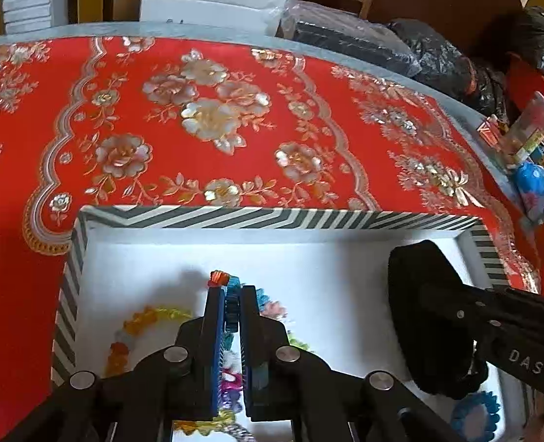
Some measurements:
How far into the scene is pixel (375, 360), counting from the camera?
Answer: 17.0 cm
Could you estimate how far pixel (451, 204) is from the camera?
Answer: 30.8 cm
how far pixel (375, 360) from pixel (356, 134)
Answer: 23.5 cm
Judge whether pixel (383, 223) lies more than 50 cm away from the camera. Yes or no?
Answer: no
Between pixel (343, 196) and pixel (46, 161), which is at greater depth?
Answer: pixel (343, 196)
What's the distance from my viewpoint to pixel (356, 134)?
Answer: 31.5 cm
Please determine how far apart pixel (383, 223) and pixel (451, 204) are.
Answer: 16.7 cm
